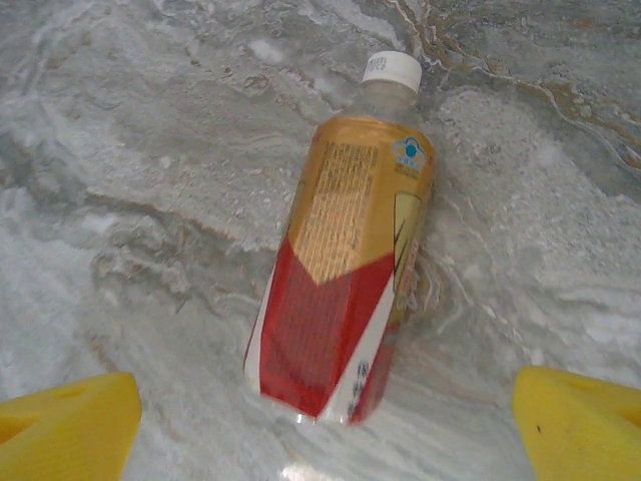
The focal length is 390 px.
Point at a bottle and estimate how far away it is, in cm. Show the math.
Pixel: (322, 345)
Edges: (300, 417), (411, 57)
Size in pixels = sqrt((411 - 300)^2 + (417 - 57)^2) = 377 px
Real size: about 18.1 cm
Depth = focal length * real size / size in pixels = 390 * 18.1 / 377 = 18.7 cm
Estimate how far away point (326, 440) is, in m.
0.231
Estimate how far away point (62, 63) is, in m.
0.368
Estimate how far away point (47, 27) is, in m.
0.384
